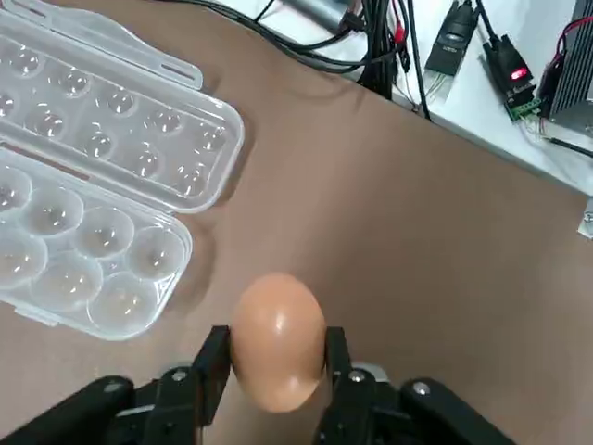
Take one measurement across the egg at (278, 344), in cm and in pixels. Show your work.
Real size: about 5.7 cm
Opposite edges: (278, 273), (278, 412)
Size in the image = 412 - 273 = 139 px
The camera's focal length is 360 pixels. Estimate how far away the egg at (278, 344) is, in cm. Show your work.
Depth = focal length * real size / size in the image = 360 * 5.7 / 139 = 14.8 cm
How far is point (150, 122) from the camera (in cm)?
34.2
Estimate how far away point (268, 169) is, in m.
0.350
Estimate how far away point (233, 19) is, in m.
0.364
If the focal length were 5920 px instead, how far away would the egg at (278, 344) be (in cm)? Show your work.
Depth = focal length * real size / size in the image = 5920 * 5.7 / 139 = 242.8 cm
